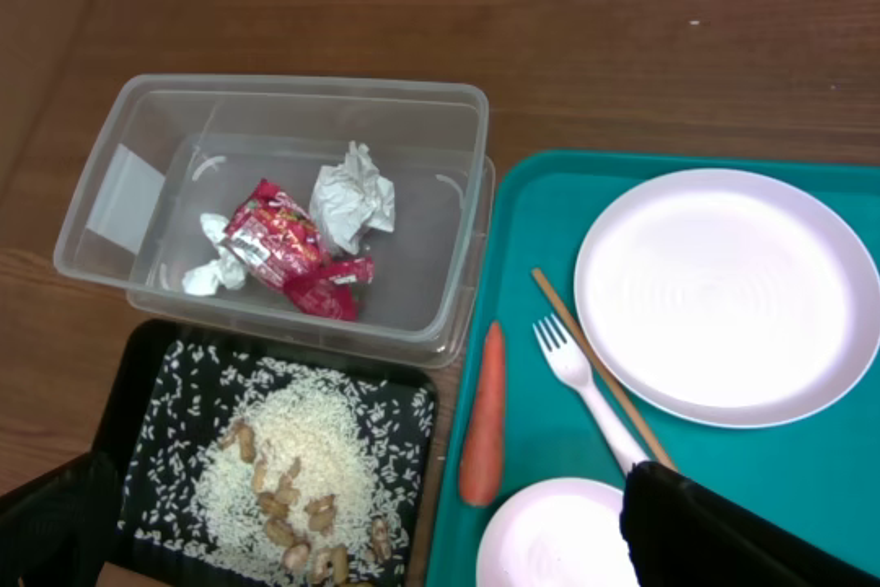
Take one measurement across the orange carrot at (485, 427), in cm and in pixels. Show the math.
Physical size ~ 13.2 cm
Edge pixels: (477, 506), (496, 321)
Apparent size = sqrt((496 - 477)**2 + (506 - 321)**2) = 186 px
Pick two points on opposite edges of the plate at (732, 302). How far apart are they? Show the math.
Physical size ~ 18.3 cm
Edge pixels: (730, 170), (730, 426)
Apparent size = 426 - 170 = 256 px
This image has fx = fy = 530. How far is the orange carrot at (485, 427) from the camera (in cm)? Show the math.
Distance from the camera = focal length * physical size / apparent size = 530 * 13.2 / 186 = 37.6 cm
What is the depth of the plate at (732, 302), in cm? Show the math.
Distance from the camera = focal length * physical size / apparent size = 530 * 18.3 / 256 = 37.9 cm
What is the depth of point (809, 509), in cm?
32.6
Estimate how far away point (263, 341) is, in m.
0.456
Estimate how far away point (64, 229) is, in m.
0.409
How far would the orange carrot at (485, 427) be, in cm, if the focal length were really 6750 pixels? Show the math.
Distance from the camera = focal length * physical size / apparent size = 6750 * 13.2 / 186 = 479.0 cm
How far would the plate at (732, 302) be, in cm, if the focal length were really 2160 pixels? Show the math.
Distance from the camera = focal length * physical size / apparent size = 2160 * 18.3 / 256 = 154.4 cm
